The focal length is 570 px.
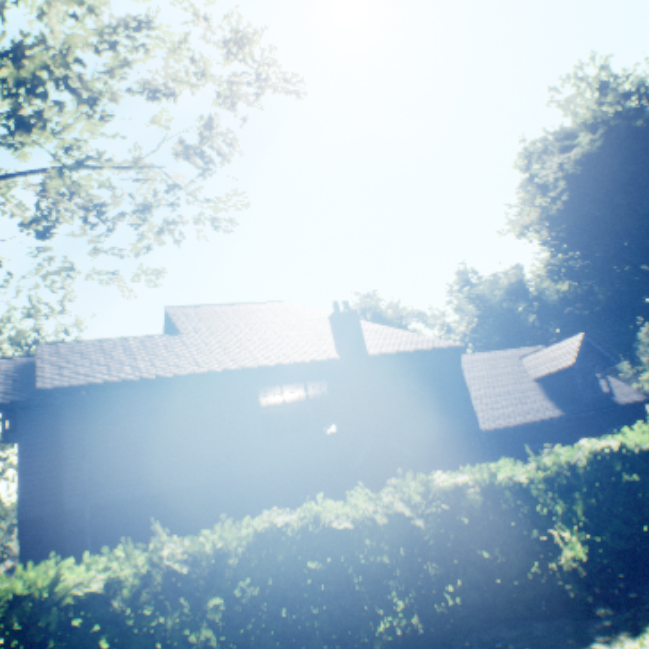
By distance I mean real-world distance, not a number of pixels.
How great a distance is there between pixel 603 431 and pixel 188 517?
1848cm

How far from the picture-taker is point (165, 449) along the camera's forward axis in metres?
18.4

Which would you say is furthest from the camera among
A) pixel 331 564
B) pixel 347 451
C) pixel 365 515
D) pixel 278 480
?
pixel 347 451

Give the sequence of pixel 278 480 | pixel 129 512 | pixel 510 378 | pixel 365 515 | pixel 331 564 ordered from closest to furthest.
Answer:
pixel 331 564 → pixel 365 515 → pixel 129 512 → pixel 278 480 → pixel 510 378

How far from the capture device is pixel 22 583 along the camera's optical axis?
7.89 meters

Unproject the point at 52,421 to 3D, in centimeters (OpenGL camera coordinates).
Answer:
(-830, -284, -1782)

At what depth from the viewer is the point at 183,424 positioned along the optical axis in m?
18.9

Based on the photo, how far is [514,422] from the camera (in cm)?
2423

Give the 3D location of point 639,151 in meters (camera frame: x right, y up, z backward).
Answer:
(24.89, 13.86, -44.28)

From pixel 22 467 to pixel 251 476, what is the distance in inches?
267

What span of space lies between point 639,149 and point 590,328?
25.2m

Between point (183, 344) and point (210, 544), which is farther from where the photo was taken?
point (183, 344)

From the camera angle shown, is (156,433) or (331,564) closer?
(331,564)

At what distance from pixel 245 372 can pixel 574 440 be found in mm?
14880

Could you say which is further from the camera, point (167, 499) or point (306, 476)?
point (306, 476)

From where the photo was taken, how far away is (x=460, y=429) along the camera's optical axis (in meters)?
23.2

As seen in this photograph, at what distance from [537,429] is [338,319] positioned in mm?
9959

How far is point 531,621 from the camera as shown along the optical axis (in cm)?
1015

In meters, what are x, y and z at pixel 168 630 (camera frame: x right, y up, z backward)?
(-2.08, -3.99, -8.14)

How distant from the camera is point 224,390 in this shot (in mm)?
19806

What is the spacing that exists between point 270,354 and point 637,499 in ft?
41.0

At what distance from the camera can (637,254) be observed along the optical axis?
5092cm

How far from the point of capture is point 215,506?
1849cm
